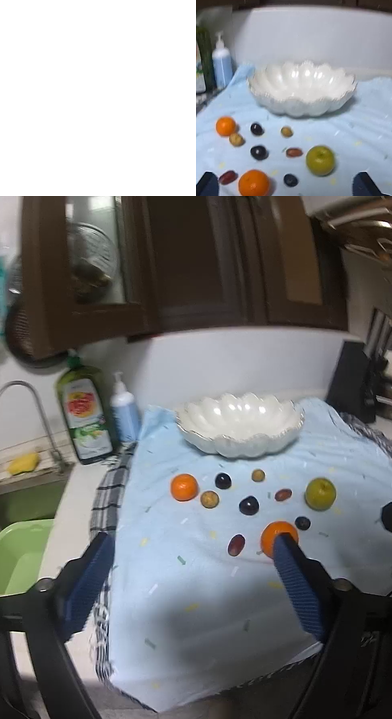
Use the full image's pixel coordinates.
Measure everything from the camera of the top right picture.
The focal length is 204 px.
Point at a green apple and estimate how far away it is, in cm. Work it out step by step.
Position in the image: (319, 159)
Opposite edges: (320, 145), (320, 176)
Size in pixels = 176 - 145 = 31 px
True size: about 4.8 cm
Distance from the camera = focal length * true size / size in pixels = 204 * 4.8 / 31 = 31.6 cm
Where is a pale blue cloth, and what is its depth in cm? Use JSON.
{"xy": [365, 127], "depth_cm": 43.0}
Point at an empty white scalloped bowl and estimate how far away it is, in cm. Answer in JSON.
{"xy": [303, 88], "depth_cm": 60.8}
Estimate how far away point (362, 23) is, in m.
0.572
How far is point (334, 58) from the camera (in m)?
0.642
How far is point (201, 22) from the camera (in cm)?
59.5
